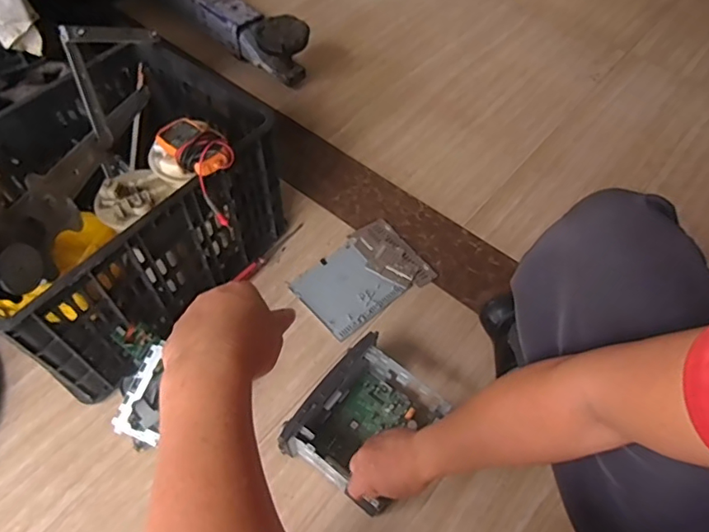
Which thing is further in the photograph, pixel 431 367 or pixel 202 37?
pixel 202 37

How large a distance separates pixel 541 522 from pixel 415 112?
924 millimetres

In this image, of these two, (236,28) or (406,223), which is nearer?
(406,223)

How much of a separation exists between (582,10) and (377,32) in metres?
0.611

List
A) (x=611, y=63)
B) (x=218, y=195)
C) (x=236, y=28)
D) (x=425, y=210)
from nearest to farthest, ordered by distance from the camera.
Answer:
(x=218, y=195)
(x=425, y=210)
(x=236, y=28)
(x=611, y=63)

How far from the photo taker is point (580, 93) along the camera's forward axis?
1.354m

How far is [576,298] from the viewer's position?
0.487 metres

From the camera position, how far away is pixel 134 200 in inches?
30.94

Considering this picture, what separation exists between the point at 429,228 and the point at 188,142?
51.6 cm

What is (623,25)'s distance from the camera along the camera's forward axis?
1.520 metres

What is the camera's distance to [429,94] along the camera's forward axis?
1333 mm

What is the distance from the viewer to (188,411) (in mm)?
297

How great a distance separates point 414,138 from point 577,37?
0.660m

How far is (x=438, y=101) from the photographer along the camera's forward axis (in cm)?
134.7

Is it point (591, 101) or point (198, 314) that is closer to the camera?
point (198, 314)

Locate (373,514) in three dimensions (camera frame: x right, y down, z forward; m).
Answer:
(0.029, 0.368, 0.763)

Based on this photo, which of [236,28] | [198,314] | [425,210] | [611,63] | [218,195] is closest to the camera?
[198,314]

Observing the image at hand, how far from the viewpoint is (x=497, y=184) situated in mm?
1166

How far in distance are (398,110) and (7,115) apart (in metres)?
0.801

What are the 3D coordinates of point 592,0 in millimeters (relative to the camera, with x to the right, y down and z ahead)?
(717, -799, 1568)

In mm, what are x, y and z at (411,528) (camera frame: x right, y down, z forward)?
(84, 385, 754)

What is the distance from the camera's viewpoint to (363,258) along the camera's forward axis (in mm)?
1006

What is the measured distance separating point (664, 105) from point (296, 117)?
37.04 inches
